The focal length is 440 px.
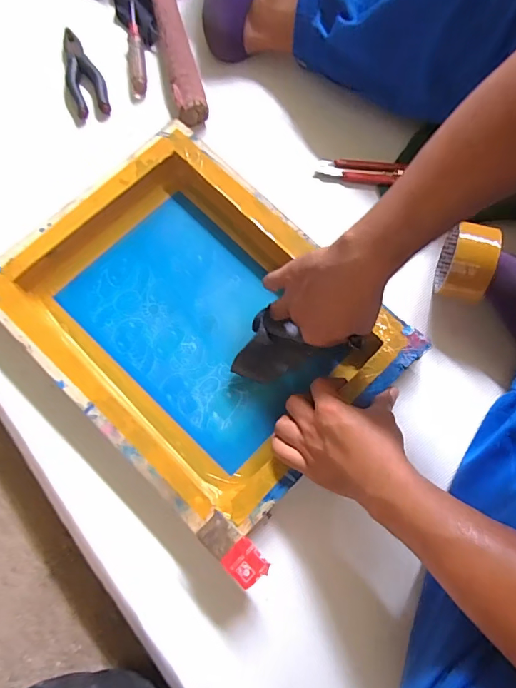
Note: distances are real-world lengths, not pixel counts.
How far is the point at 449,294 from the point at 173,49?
1.559 feet

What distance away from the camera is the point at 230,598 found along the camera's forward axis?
0.44m

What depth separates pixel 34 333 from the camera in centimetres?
51.0

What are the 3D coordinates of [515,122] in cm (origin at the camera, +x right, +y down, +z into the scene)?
(17.4, -14.8, 29.8)

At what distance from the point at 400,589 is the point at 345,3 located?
0.66 m

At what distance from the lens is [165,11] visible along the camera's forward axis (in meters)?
0.65

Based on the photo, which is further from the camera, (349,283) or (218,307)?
(218,307)

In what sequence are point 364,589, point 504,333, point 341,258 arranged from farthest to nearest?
point 504,333, point 364,589, point 341,258

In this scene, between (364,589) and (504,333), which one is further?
(504,333)

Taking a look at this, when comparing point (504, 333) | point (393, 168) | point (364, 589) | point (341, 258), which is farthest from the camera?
point (393, 168)

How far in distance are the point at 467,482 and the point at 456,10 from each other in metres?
0.49

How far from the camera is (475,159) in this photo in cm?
32.1

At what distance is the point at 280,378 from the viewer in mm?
509

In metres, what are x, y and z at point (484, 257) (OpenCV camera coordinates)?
(0.252, -0.095, 0.480)

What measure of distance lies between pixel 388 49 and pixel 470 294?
0.980 feet

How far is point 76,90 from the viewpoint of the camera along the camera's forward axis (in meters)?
0.63

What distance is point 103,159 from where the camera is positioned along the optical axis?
61.1 cm

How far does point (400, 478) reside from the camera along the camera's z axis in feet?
1.19

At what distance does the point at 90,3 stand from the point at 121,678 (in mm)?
853

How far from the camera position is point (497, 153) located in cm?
31.4

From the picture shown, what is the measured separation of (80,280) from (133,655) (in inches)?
16.87

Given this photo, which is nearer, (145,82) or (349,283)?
(349,283)

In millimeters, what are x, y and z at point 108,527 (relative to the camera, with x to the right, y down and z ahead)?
(-161, 200, 476)
